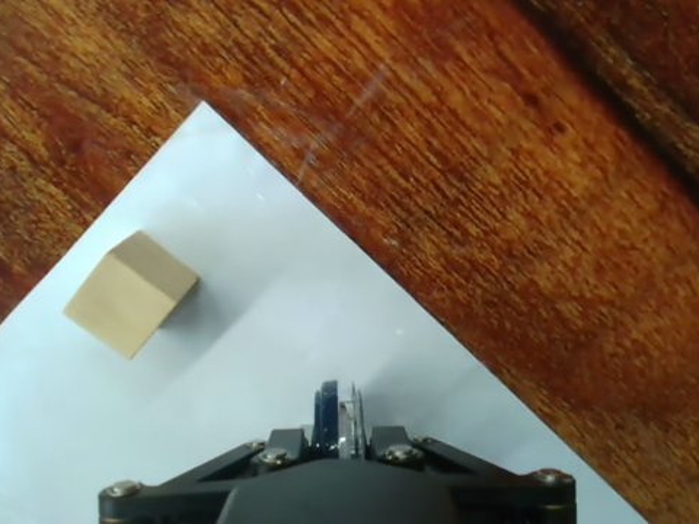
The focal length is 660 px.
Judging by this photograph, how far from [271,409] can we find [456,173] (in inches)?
4.88

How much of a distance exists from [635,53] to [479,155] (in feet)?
0.205

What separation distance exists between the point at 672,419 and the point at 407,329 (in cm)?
11.4

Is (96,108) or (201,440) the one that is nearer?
(96,108)

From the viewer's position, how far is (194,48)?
0.237 meters

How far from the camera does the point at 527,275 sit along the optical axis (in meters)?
0.255

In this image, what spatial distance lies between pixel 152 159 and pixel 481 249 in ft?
0.427

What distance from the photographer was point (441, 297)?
0.259 metres

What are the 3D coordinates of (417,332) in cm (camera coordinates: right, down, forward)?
(2.7, 2.8, 26.4)

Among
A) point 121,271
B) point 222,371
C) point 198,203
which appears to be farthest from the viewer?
point 222,371

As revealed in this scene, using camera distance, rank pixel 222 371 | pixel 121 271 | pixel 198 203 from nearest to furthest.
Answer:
pixel 121 271 → pixel 198 203 → pixel 222 371

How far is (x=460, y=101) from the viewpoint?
0.237 meters

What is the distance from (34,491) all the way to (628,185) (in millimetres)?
281

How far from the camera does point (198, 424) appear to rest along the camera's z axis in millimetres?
282

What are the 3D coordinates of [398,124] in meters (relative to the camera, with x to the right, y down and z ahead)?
(0.018, -0.050, 0.241)

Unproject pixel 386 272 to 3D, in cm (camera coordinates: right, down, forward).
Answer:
(1.5, 0.4, 25.7)

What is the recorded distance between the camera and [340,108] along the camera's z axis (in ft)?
0.788

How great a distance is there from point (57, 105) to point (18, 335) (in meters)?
0.097

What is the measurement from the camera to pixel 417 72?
235 mm

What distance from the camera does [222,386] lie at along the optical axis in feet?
0.904

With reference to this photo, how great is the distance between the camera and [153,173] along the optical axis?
251 mm

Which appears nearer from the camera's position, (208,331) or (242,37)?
(242,37)

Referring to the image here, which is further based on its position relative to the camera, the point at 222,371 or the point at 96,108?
the point at 222,371
